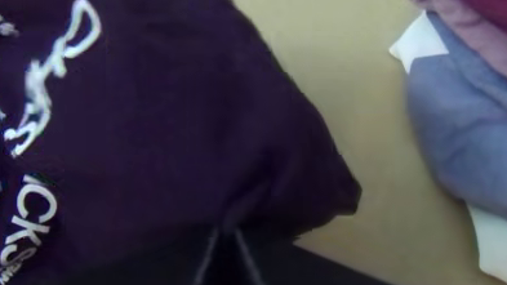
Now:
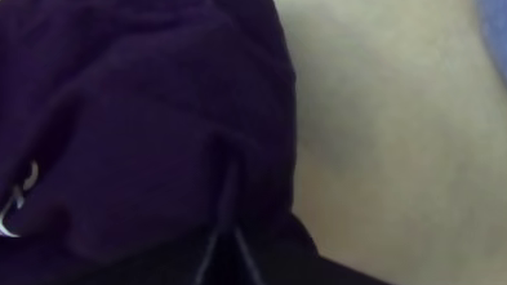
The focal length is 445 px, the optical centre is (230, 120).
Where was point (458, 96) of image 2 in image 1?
[398, 197]
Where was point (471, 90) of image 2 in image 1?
[409, 192]
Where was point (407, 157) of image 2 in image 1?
[356, 252]
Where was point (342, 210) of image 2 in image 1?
out of view
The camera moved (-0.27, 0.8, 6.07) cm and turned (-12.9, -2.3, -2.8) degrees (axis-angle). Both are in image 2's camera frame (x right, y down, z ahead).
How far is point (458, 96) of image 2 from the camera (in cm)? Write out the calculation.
Same point in image 1: (398, 197)
Lens distortion: too large to triangulate
Depth ≈ 22.5 cm
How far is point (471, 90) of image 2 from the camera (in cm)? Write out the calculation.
Same point in image 1: (409, 192)
Lens distortion: too large to triangulate
Depth ≈ 22.4 cm
